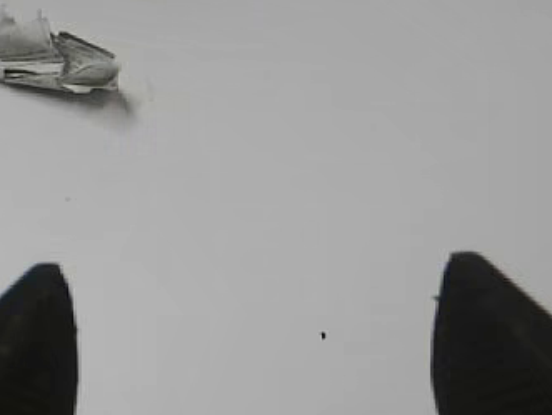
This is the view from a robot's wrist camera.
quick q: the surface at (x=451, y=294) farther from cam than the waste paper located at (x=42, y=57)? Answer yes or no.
No
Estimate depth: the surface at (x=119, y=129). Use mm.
426 mm
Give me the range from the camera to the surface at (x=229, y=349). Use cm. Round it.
36 cm
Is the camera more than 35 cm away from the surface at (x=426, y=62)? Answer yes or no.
Yes
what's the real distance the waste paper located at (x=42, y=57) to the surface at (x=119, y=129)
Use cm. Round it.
6 cm
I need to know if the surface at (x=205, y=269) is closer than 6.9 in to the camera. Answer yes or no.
No
